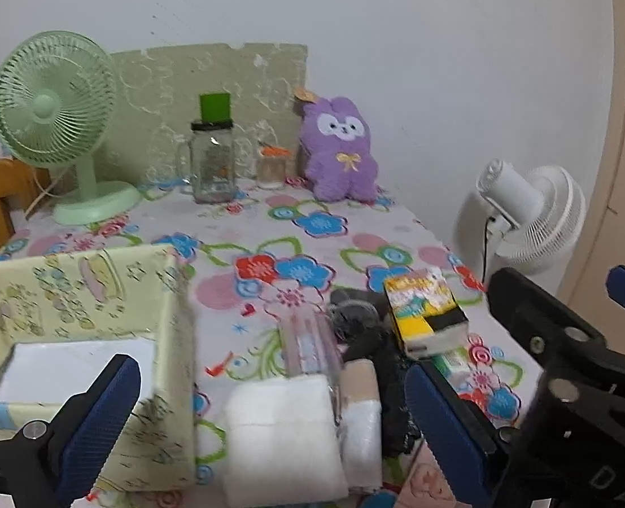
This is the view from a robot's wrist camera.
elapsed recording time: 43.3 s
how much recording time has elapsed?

43.3 seconds have elapsed.

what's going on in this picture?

a black and blue gripper is held over a table with a floral cover, with a box, a folded white cloth, a glass jar and a plush toy on it, and fans on either side.

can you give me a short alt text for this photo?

a robot gripper reaches over a flowery tablecloth covered with assorted household items.

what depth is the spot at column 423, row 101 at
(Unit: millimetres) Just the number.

710

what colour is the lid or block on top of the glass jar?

it's bright green.

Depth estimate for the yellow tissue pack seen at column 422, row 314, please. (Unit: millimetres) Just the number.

236

